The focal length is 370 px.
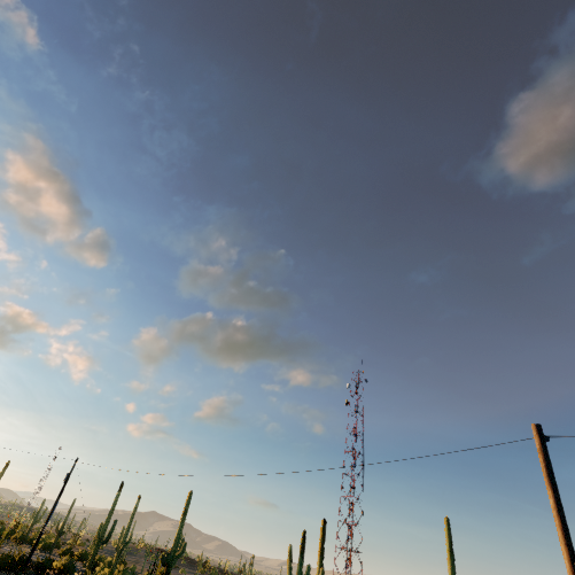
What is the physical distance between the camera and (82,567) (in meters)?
50.7

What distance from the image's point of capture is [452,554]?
26.4 metres

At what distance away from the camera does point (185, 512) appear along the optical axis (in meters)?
36.6

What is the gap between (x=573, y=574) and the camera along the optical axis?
722 cm

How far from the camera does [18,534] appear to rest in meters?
66.5
